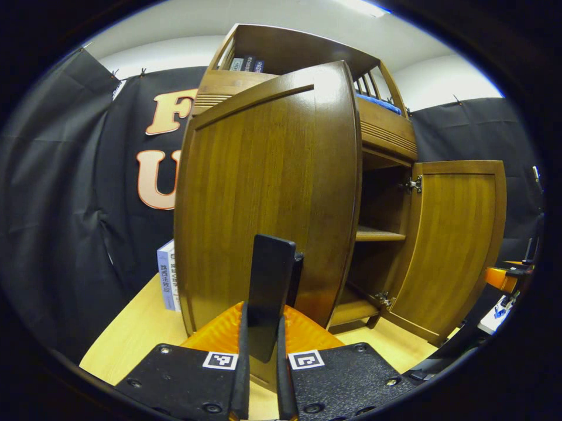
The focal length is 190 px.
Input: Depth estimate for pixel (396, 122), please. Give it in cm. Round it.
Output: 38 cm
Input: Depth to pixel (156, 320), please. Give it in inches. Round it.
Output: 16 in
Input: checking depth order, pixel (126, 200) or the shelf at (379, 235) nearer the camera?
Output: the shelf at (379, 235)
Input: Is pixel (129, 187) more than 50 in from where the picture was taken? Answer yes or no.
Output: no
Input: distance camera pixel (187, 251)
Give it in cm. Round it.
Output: 28 cm
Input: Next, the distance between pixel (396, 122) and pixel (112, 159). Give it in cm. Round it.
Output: 117 cm
